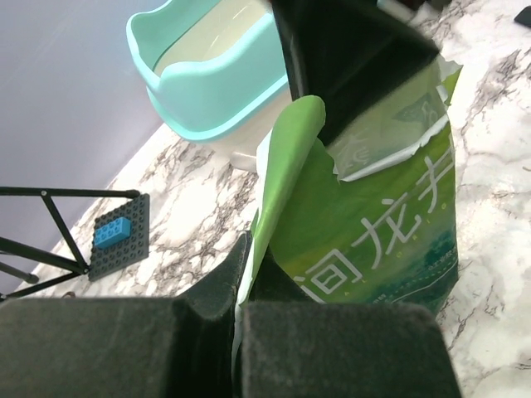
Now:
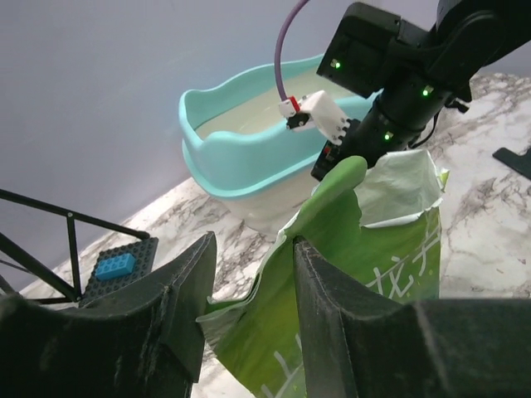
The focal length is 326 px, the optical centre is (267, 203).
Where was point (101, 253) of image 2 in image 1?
[96, 220]
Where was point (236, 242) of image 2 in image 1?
[229, 184]
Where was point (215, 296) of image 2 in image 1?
[218, 247]
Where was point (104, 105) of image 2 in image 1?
[40, 57]
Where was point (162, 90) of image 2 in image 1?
[103, 22]
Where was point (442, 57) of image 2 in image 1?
moved
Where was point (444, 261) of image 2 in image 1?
[459, 168]
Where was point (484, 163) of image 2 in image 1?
[505, 33]
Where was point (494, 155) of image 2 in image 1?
[516, 20]
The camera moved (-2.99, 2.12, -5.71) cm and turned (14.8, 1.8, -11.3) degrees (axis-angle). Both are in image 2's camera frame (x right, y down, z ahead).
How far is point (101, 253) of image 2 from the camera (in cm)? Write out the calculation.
In image 1: (96, 220)
Lens distortion: small
Corrected for the turn = (96, 220) rotated by (-14.8, -1.8, 11.3) degrees = (68, 270)
Shift in x = 68 − 101 = -33 px
Pixels from centre = 68 − 267 = -199 px
Depth = (focal length × move right − pixels from centre × move ahead) ÷ shift = (326 × (-2.99) − (-199) × (-5.71)) ÷ (-33) = (-974.74 − 1136.29) ÷ (-33) = -2111.03 ÷ (-33) = 64.0 cm
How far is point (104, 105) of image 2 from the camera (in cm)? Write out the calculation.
In image 1: (40, 57)
Lens distortion: small
Corrected for the turn = (40, 57) rotated by (-14.8, -1.8, 11.3) degrees = (69, 109)
Shift in x = 69 − 104 = -35 px
Pixels from centre = 69 − 267 = -198 px
Depth = (focal length × move right − pixels from centre × move ahead) ÷ shift = (326 × (-2.99) − (-198) × (-5.71)) ÷ (-35) = (-974.74 − 1130.58) ÷ (-35) = -2105.32 ÷ (-35) = 60.2 cm
